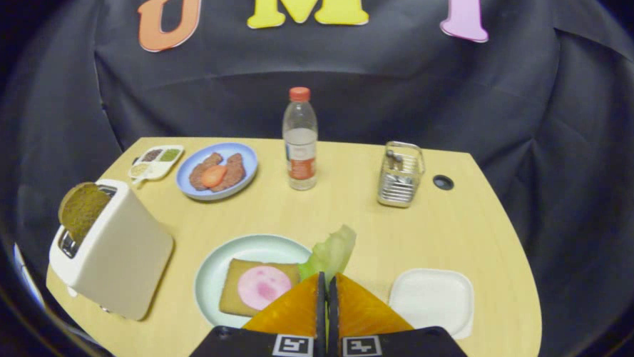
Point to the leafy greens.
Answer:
[331, 250]

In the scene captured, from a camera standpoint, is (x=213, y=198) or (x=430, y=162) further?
(x=430, y=162)

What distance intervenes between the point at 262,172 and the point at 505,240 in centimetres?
57.8

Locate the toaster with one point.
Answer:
[118, 256]

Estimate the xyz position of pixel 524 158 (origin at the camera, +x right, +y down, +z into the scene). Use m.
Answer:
(0.811, -0.088, 0.617)

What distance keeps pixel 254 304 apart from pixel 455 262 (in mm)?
328

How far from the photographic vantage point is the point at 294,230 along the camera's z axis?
399 millimetres

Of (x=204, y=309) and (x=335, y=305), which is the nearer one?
(x=335, y=305)

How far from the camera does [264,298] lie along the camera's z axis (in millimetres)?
269

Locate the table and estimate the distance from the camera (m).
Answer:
(496, 256), 0.307 m

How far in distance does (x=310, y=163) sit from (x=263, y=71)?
0.415 meters

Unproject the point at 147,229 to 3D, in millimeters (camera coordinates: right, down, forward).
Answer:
(-271, 94, 282)

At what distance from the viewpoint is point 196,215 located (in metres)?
0.424

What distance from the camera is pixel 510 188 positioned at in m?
0.697

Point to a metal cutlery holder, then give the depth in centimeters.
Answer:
(400,175), 39.4 centimeters

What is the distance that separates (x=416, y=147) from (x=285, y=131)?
25.8cm

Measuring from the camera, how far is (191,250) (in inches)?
13.79

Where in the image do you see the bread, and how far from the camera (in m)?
[234, 285], 0.282 m

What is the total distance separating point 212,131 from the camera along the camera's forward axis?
29.95 inches

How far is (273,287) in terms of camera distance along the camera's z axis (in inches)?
11.20

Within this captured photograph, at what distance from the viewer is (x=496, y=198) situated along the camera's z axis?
436mm

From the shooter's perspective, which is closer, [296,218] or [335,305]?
[335,305]

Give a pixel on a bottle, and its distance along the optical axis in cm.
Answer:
(300, 141), 39.7 cm
